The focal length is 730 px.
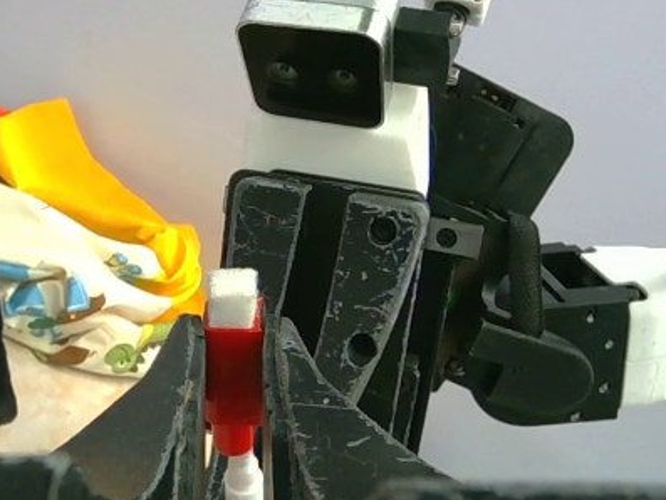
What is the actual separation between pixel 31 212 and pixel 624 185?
0.50m

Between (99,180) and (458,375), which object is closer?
(458,375)

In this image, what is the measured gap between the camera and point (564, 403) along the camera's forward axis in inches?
11.91

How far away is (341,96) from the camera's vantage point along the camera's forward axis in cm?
21.3

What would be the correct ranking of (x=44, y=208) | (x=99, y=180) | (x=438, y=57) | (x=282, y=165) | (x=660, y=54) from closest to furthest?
(x=438, y=57) < (x=282, y=165) < (x=44, y=208) < (x=660, y=54) < (x=99, y=180)

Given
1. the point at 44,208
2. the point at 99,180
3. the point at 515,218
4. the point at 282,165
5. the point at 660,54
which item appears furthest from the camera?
the point at 99,180

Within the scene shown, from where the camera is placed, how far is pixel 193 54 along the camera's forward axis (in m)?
0.73

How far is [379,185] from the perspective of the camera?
227 millimetres

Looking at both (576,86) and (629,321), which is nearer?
(629,321)

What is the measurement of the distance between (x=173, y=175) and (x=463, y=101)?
53.2cm

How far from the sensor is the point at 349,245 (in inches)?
8.03

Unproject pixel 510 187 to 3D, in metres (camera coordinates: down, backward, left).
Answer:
(-0.025, -0.297, -0.069)

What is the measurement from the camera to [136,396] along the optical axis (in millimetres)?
99

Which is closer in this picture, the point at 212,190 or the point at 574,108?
the point at 574,108

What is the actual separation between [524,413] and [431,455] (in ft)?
0.78

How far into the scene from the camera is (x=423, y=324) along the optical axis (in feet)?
0.76

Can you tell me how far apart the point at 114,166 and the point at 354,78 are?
2.019 feet

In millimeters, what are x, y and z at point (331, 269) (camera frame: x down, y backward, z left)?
(5, -211, 1)

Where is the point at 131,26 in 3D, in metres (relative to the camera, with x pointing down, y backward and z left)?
(-0.237, -0.740, 0.213)

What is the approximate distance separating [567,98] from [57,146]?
49.1cm

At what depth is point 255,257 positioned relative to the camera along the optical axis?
0.682ft

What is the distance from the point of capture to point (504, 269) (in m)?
0.30

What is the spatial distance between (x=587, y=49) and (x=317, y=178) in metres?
0.52
